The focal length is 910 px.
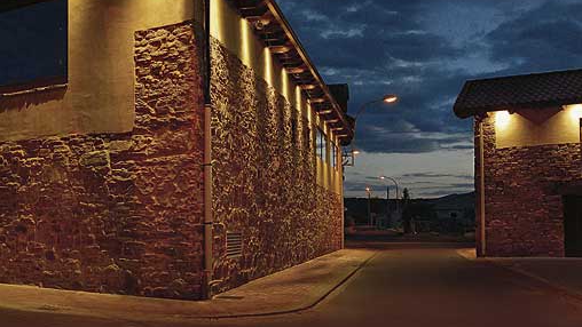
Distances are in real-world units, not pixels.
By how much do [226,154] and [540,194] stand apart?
19.9 m

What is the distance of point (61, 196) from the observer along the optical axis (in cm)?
1392

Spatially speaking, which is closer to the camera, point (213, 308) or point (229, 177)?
point (213, 308)

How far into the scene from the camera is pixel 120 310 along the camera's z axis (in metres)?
11.4

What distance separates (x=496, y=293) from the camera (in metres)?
15.8

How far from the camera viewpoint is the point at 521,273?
21.1 meters

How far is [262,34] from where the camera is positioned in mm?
18209

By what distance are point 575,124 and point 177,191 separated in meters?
21.6

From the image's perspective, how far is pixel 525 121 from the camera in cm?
3219

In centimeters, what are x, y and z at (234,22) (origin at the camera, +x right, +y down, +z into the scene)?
(-98, -247, 1583)

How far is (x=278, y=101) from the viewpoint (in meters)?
20.1

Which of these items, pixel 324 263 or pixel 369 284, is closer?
pixel 369 284

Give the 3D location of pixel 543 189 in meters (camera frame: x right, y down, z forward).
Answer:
(8.15, 0.77, 31.90)

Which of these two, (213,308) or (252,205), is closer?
(213,308)

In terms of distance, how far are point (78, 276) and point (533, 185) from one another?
21433 mm

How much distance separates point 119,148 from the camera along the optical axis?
13350mm

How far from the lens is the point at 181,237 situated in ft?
42.1

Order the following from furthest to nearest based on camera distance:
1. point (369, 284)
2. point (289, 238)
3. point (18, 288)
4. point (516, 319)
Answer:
point (289, 238)
point (369, 284)
point (18, 288)
point (516, 319)

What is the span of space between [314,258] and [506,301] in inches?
461

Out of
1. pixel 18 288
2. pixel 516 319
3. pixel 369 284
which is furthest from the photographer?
pixel 369 284

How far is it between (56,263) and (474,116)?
21488mm

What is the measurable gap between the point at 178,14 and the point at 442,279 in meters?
8.66

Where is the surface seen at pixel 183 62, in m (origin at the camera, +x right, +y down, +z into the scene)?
(-1.52, -1.44, 12.86)
